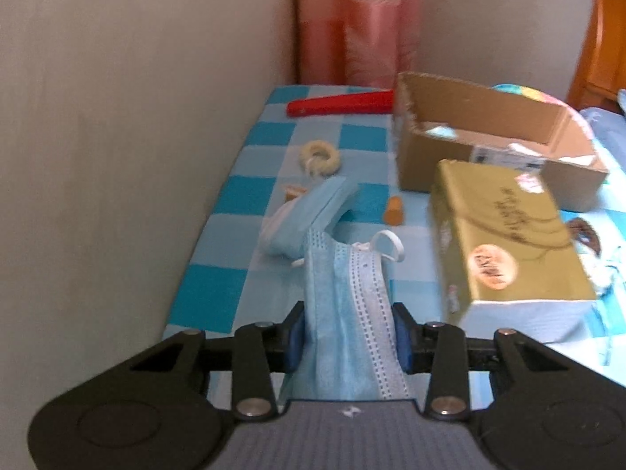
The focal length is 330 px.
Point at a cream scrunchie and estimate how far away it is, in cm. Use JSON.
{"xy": [318, 156], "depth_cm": 34.4}
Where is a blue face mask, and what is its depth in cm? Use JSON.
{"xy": [318, 208], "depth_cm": 24.4}
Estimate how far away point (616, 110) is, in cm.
87.1
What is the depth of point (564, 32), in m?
0.868
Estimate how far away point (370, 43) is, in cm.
48.5
